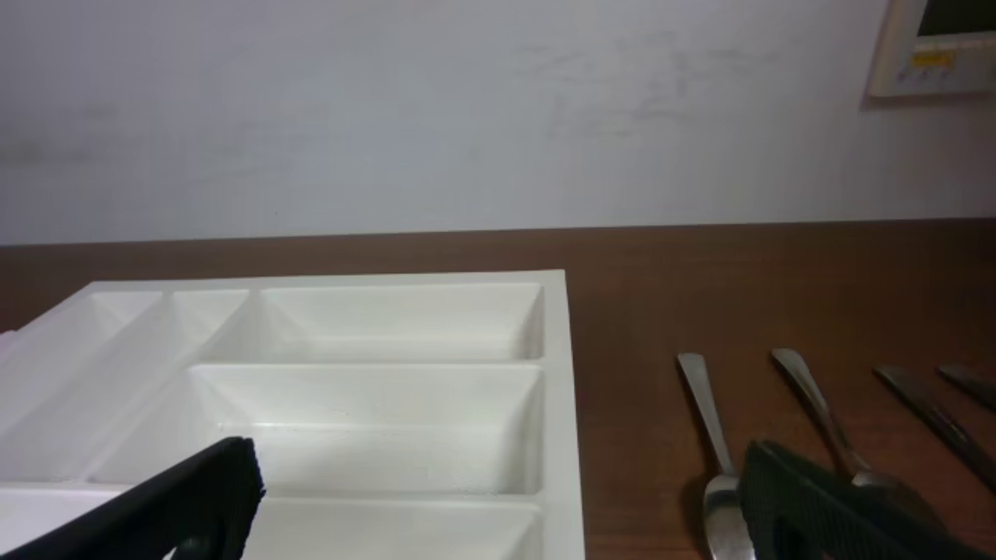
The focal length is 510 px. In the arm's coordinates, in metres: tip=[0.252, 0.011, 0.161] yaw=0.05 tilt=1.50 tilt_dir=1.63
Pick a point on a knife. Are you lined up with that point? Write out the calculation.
Knife: at (911, 391)
Where the gripper would land if it went straight down: below the picture
Offset right in the picture ≈ 0.270 m
Offset up in the picture ≈ 0.196 m
Picture right, in the arm's axes = (cos(yaw), sin(yaw)) = (cos(0.05), sin(0.05)) = (0.999, 0.050)
Picture up, in the arm's axes = (-sin(yaw), cos(yaw)) = (-0.050, 0.999)
Move = offset right × picture right + offset up × picture up = 0.270 × (0.999, 0.050) + 0.196 × (-0.050, 0.999) = (0.260, 0.209) m
Goal = tip + move = (0.252, 0.011) + (0.260, 0.209) = (0.512, 0.220) m
Length of the move = √(0.260² + 0.209²) = 0.334 m
Lined up (within 0.02 m)? 0.334 ≥ 0.02, so no
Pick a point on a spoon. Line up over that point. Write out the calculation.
Spoon: at (721, 523)
Where the gripper would land if it went straight down: below the picture
Offset right in the picture ≈ 0.108 m
Offset up in the picture ≈ 0.105 m
Picture right, in the arm's axes = (cos(yaw), sin(yaw)) = (cos(0.05), sin(0.05)) = (0.999, 0.050)
Picture up, in the arm's axes = (-sin(yaw), cos(yaw)) = (-0.050, 0.999)
Move = offset right × picture right + offset up × picture up = 0.108 × (0.999, 0.050) + 0.105 × (-0.050, 0.999) = (0.103, 0.110) m
Goal = tip + move = (0.252, 0.011) + (0.103, 0.110) = (0.355, 0.121) m
Length of the move = √(0.103² + 0.110²) = 0.151 m
Lined up before moving (within 0.02 m)? 0.151 ≥ 0.02, so no
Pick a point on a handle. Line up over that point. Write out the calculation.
Handle: at (693, 363)
Where the gripper would land if it went straight down: below the picture
Offset right in the picture ≈ 0.138 m
Offset up in the picture ≈ 0.236 m
Picture right, in the arm's axes = (cos(yaw), sin(yaw)) = (cos(0.05), sin(0.05)) = (0.999, 0.050)
Picture up, in the arm's axes = (-sin(yaw), cos(yaw)) = (-0.050, 0.999)
Move = offset right × picture right + offset up × picture up = 0.138 × (0.999, 0.050) + 0.236 × (-0.050, 0.999) = (0.126, 0.243) m
Goal = tip + move = (0.252, 0.011) + (0.126, 0.243) = (0.378, 0.254) m
Length of the move = √(0.126² + 0.243²) = 0.274 m
Lined up before moving (within 0.02 m)? 0.274 ≥ 0.02, so no
